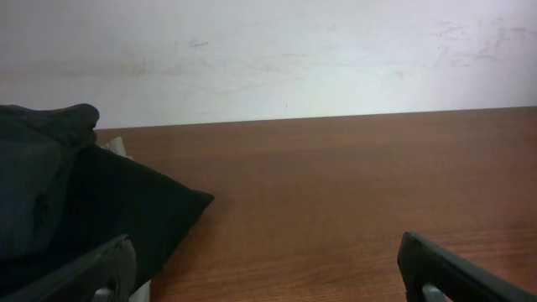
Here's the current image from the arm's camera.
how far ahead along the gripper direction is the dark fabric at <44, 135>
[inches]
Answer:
6.3 in
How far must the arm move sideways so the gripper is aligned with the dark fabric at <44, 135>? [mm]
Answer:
210 mm left
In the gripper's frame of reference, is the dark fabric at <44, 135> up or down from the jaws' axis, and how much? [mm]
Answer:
25 mm down
